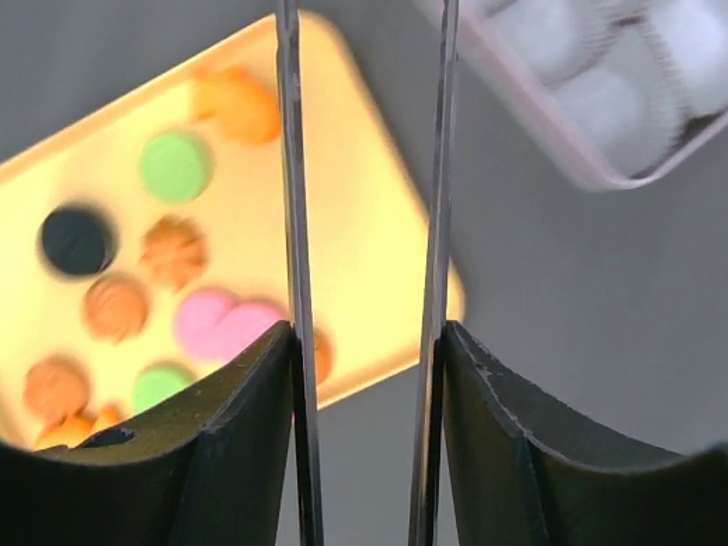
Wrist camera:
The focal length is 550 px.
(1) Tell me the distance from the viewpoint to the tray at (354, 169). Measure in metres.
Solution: 0.328
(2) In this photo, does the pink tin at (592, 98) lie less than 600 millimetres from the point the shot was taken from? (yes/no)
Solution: yes
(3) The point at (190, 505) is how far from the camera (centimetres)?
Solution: 6.2
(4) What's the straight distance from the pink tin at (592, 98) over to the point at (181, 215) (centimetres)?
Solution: 24.8
